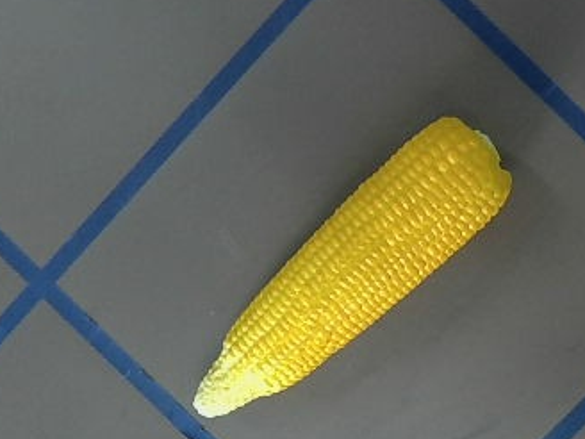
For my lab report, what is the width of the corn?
approximately 4.6 centimeters
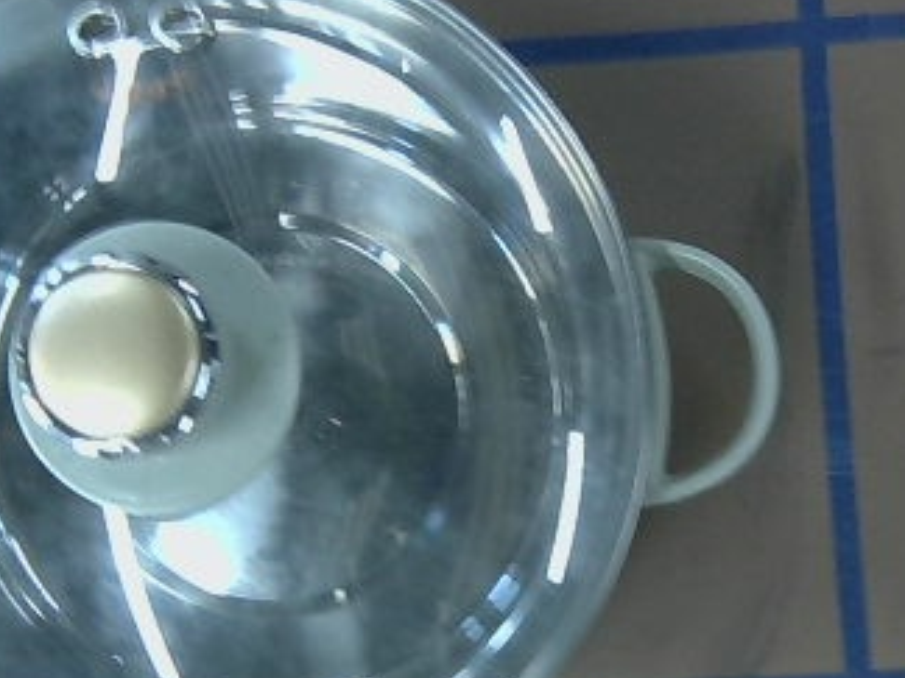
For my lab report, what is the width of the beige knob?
approximately 3.6 centimeters
